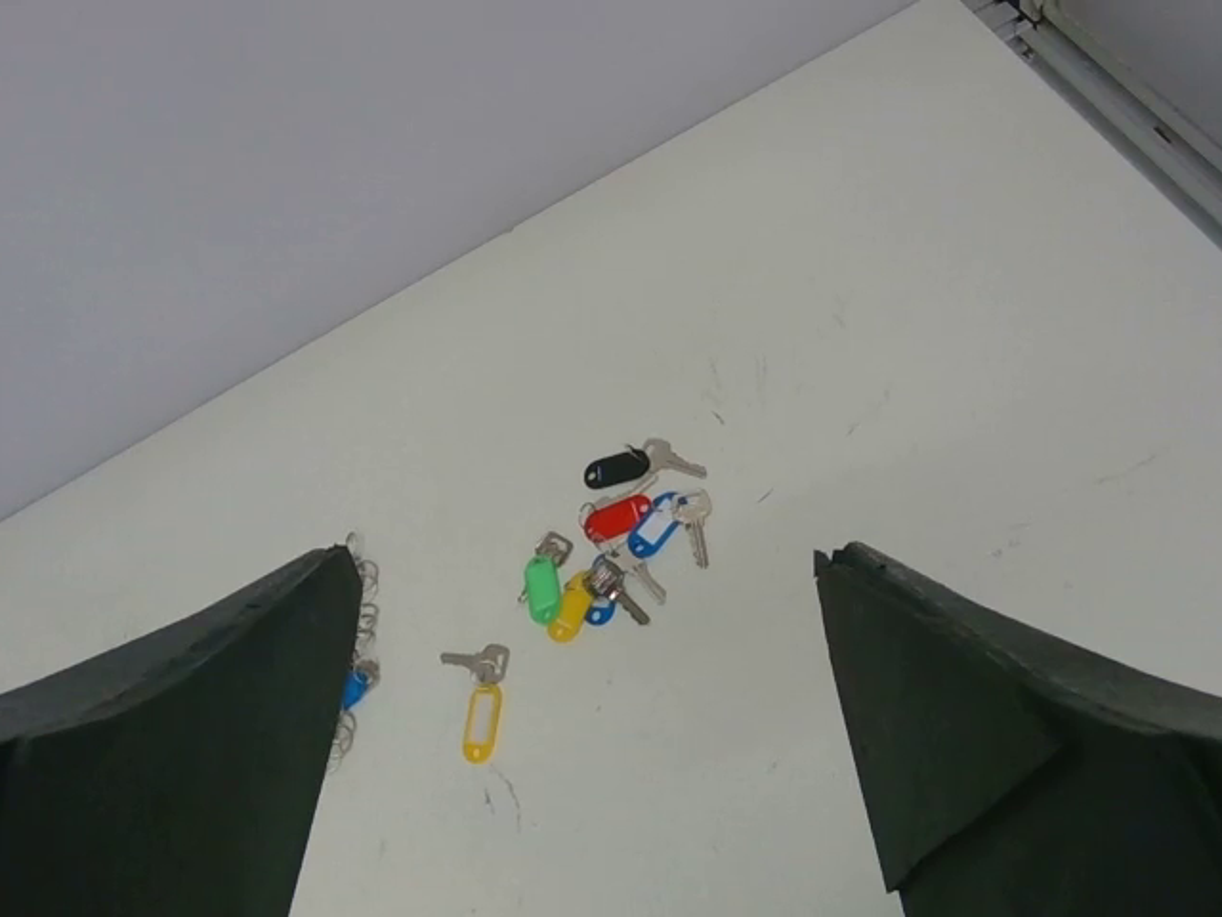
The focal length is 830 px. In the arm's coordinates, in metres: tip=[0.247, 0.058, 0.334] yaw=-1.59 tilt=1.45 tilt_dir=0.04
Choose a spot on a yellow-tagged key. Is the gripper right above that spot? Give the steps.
Yellow-tagged key: at (575, 597)
Spot straight below the gripper: (879, 817)
Gap right in the image ~ -0.161 m
Gap up in the image ~ 0.139 m
Image right, in the arm's axes = (cos(yaw), sin(yaw)) = (cos(-1.59), sin(-1.59)) = (-0.019, -1.000)
Image up, in the arm's axes = (-sin(yaw), cos(yaw)) = (1.000, -0.019)
Move = gap right * image right + gap up * image up = -0.161 * (-0.019, -1.000) + 0.139 * (1.000, -0.019) = (0.142, 0.158) m
Target = tip + move = (0.247, 0.058) + (0.142, 0.158) = (0.389, 0.216) m
Distance to move = sqrt(0.142**2 + 0.158**2) = 0.212 m
Lined up (within 0.02 m)? 0.212 >= 0.02, so no
